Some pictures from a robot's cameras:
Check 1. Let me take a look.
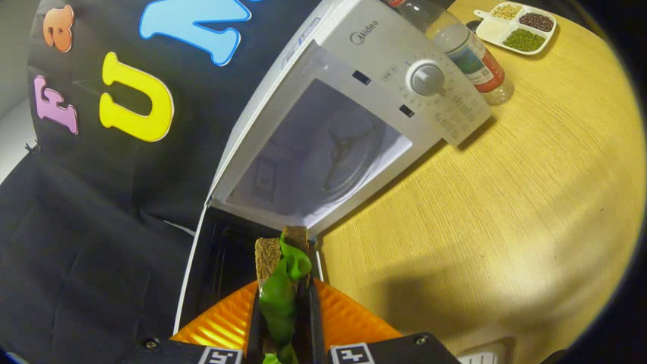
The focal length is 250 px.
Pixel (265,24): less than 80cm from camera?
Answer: Yes.
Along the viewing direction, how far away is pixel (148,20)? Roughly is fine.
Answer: 36cm.
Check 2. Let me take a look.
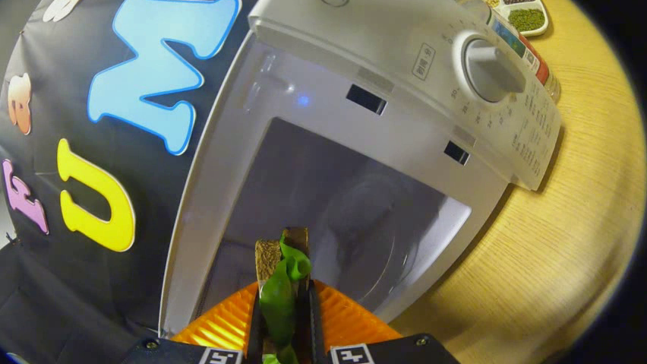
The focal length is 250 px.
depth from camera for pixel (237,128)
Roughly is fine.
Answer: 12cm.
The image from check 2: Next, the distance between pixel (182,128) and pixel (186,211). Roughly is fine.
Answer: 34cm.
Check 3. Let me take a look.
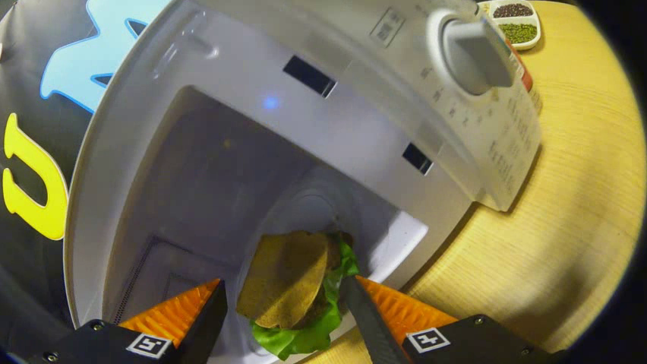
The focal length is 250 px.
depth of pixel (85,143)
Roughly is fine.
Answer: 7cm.
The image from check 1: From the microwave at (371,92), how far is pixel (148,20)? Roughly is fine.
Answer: 59cm.
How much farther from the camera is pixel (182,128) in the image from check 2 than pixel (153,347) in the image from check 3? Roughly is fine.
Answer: 35cm.
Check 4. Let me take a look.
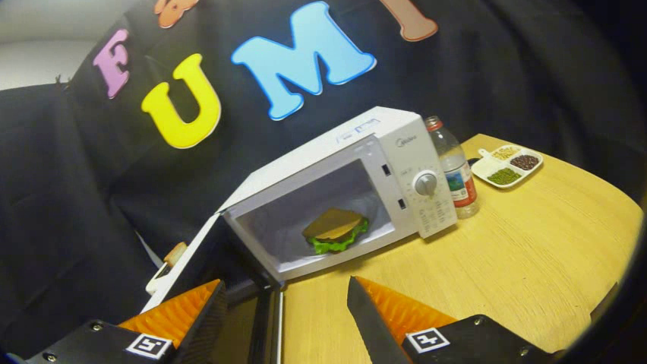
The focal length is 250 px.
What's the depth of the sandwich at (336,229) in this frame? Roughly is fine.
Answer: 46cm.
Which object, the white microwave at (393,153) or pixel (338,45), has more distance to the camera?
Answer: Pixel (338,45).
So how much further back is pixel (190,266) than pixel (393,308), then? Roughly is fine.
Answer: 14cm.
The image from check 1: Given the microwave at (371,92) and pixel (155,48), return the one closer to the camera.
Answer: The microwave at (371,92).
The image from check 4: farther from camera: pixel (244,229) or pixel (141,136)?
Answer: Pixel (141,136).
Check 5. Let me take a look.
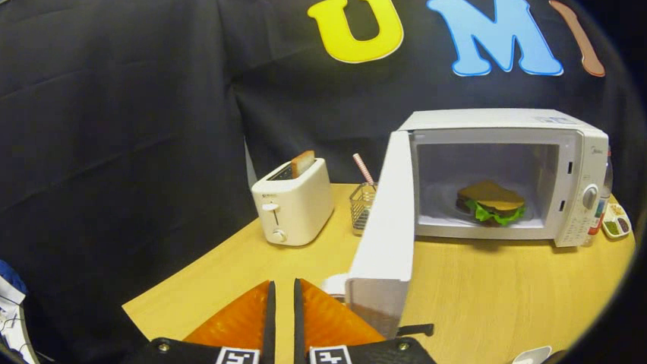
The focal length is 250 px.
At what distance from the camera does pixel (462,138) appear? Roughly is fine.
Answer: 33cm.
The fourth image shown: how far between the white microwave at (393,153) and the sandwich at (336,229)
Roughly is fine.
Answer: 20cm.
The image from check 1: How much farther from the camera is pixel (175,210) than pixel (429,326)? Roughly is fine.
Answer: 67cm.
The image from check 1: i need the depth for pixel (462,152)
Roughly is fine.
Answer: 30cm.
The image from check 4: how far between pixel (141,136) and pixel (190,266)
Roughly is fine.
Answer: 77cm.
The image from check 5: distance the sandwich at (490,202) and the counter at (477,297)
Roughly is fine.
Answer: 19cm.
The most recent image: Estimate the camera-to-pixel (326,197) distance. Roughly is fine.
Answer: 58cm.
